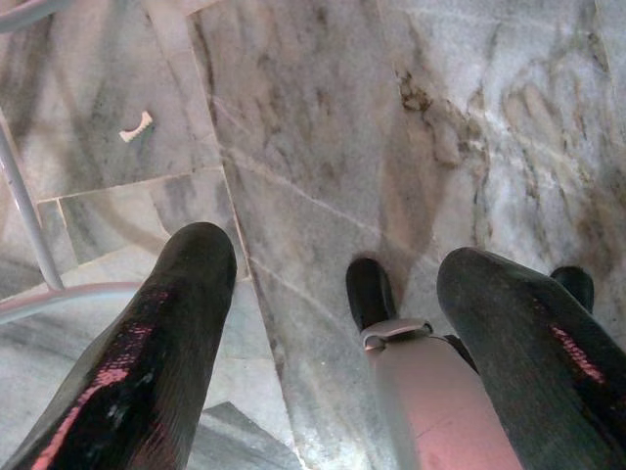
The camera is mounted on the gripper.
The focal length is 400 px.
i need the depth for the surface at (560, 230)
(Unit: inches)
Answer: approximately 25.1 in
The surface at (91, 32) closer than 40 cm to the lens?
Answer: no
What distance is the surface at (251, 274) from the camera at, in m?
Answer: approximately 0.687 m
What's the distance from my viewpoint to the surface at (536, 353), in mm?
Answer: approximately 66 mm
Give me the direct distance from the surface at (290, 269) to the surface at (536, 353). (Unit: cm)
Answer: approximately 61.9 cm
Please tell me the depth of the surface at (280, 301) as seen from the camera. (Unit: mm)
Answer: approximately 684 mm
